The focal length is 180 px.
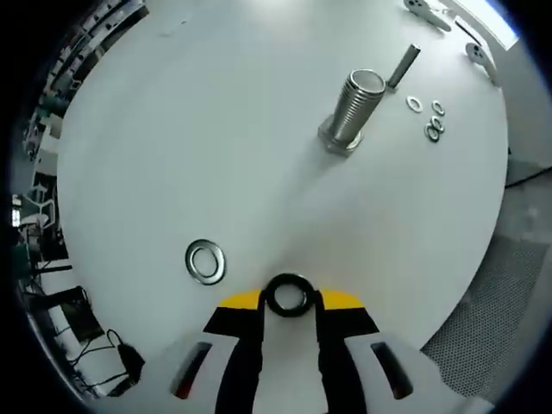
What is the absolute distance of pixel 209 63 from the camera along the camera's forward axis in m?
0.142

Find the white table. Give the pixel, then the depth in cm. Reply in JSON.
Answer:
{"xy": [216, 129], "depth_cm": 13.7}

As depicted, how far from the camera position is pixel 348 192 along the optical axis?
0.130 m

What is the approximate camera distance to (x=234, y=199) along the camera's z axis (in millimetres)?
133

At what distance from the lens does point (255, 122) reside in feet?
0.445

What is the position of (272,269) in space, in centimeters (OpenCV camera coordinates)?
(-1.2, 4.3, 13.0)

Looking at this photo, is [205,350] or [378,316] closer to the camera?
[205,350]

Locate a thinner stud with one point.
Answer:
[401, 65]

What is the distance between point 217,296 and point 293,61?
0.228 m

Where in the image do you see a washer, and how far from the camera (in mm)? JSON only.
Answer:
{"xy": [290, 295], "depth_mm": 129}

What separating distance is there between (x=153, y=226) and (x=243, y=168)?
10.3 cm

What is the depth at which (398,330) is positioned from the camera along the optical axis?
12.3cm

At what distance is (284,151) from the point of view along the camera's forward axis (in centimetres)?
13.4

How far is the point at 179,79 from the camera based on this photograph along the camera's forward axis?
0.143 metres

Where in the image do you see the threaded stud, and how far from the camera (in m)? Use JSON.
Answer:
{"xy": [351, 110], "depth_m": 0.080}

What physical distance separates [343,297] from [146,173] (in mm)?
198

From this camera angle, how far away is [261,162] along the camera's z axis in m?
0.134

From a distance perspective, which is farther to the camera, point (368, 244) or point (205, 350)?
point (368, 244)

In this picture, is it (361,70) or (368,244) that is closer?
(361,70)

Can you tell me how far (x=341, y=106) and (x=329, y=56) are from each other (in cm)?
12.1

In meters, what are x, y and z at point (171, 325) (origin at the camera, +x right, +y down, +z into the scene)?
(-0.121, 0.117, 0.132)
